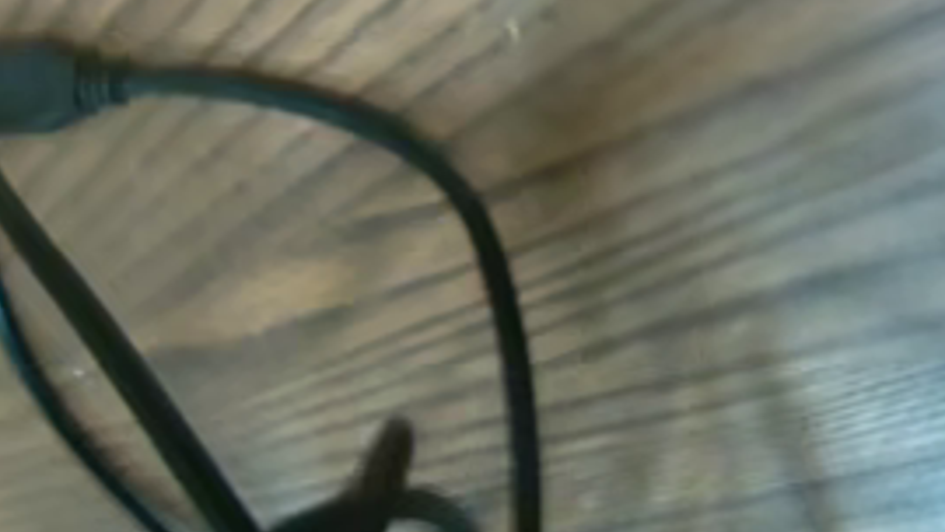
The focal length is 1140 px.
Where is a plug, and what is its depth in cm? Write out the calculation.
Pixel: (29, 82)
Endpoints: (12, 40), (18, 131)
Size in pixels = √((18 - 12)² + (131 - 40)²) = 91 px
Actual size ≈ 1.7 cm
Distance from the camera = focal length × actual size / size in pixels = 1140 × 1.7 / 91 = 21.3 cm
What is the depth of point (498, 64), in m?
0.169
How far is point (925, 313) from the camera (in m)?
0.160
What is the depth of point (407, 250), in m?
0.196
